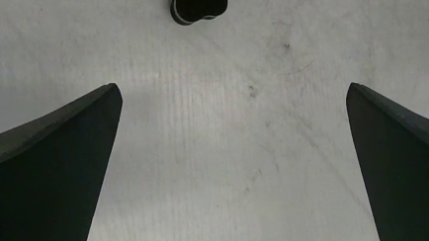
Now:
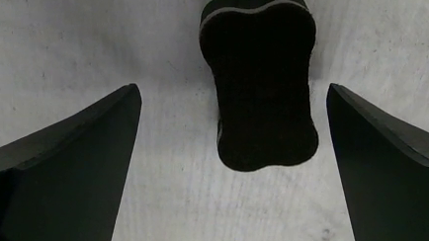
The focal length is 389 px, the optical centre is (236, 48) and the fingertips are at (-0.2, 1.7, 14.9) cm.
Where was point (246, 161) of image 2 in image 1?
[191, 13]
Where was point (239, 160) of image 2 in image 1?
[188, 12]
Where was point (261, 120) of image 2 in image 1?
out of view
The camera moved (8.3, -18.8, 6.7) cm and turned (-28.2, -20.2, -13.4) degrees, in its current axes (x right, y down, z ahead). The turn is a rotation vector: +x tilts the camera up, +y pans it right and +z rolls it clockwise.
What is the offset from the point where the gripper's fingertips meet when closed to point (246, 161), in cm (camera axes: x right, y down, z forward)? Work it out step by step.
In image 1: (191, 13)
Lens distortion: small
With the camera's turn undone = (191, 13) rotated by (28.2, 20.2, 13.4) degrees = (375, -207)
Shift in y = -207 - 161 = -368 px
Pixels from centre = -207 - 48 = -255 px
Depth = (focal length * move down - pixels from centre * move ahead) / shift = (389 * (-18.8) - (-255) * 6.7) / (-368) = (-7313.2 - (-1708.5)) / (-368) = -5604.7 / (-368) = 15.2 cm
Right of the camera = (x - centre x) * depth / focal length = (246 - 236) * 15.2 / 389 = 0.4 cm
Down from the camera = (y - centre y) * depth / focal length = (161 - 48) * 15.2 / 389 = 4.4 cm
From the fingertips = (right, down, depth) - fingertips = (0.4, 4.4, 15.2) - (-0.2, 1.7, 14.9) = (0.6, 2.7, 0.3) cm
Would the fingertips close on that exact spot? no
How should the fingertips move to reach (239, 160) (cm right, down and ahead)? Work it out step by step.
In image 1: (188, 12)
Lens distortion: small
With the camera's turn undone = (188, 12) rotated by (28.2, 20.2, 13.4) degrees = (372, -209)
Shift in y = -209 - 160 = -369 px
Pixels from centre = -209 - 48 = -257 px
Depth = (focal length * move down - pixels from centre * move ahead) / shift = (389 * (-18.8) - (-257) * 6.7) / (-369) = (-7313.2 - (-1721.9)) / (-369) = -5591.3 / (-369) = 15.2 cm
Right of the camera = (x - centre x) * depth / focal length = (239 - 236) * 15.2 / 389 = 0.1 cm
Down from the camera = (y - centre y) * depth / focal length = (160 - 48) * 15.2 / 389 = 4.4 cm
From the fingertips = (right, down, depth) - fingertips = (0.1, 4.4, 15.2) - (-0.2, 1.7, 14.9) = (0.3, 2.7, 0.3) cm
Would the fingertips close on that exact spot? maybe
